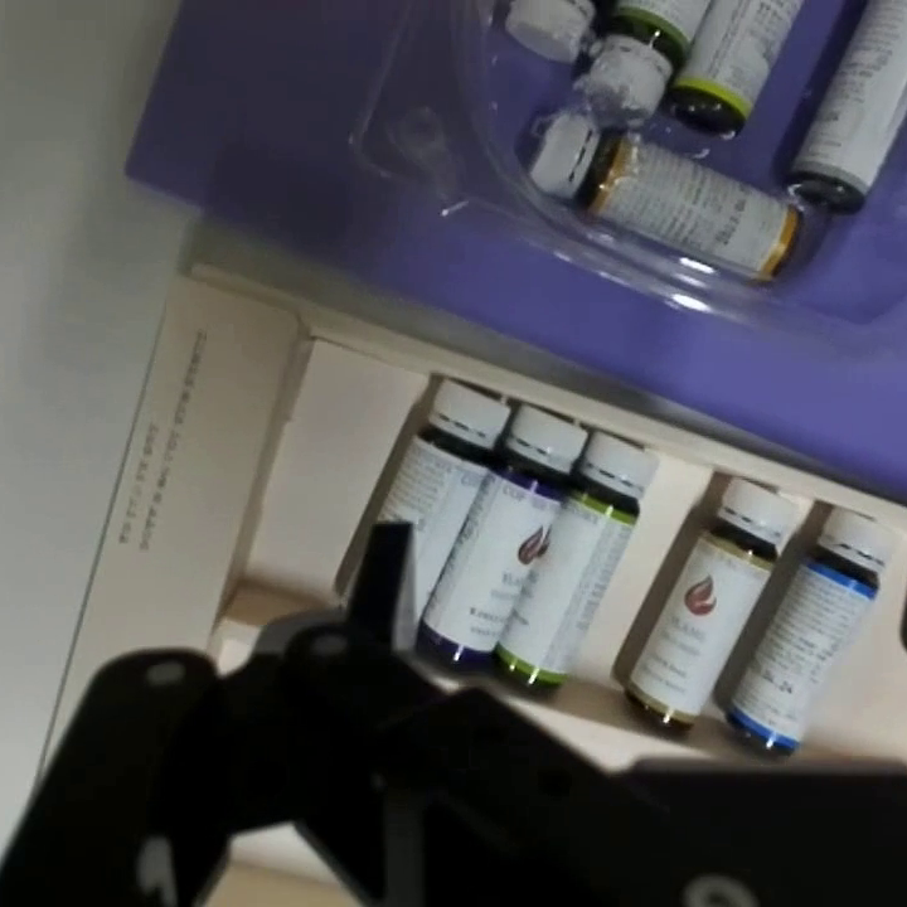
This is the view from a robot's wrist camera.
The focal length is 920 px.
wondering how long the bottle at pixel (702, 617) is
A rough figure will do. Tell me briefly. Answer: Around 8 cm, longest side.
From this vantage point, how far off is the bottle at pixel (702, 617)? A rough figure will do. Tell me briefly. Answer: Roughly 28 cm from the viewpoint.
Can you estimate how wide the bottle at pixel (702, 617) actually is? A rough figure will do. Tell me briefly. Answer: Somewhere near 2 cm.
